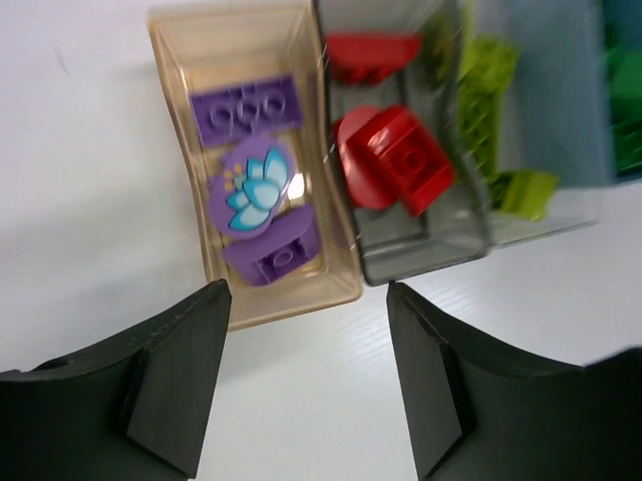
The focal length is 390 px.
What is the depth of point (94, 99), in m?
0.238
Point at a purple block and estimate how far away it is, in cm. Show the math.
Pixel: (235, 112)
Opposite edges: (197, 121), (297, 99)
Size in pixels = √((297 − 197)² + (121 − 99)²) = 102 px
Real size ≈ 6.1 cm
Distance from the camera = focal length × real size / size in pixels = 390 × 6.1 / 102 = 23.3 cm
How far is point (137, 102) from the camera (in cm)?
24.3
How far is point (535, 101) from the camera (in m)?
0.278
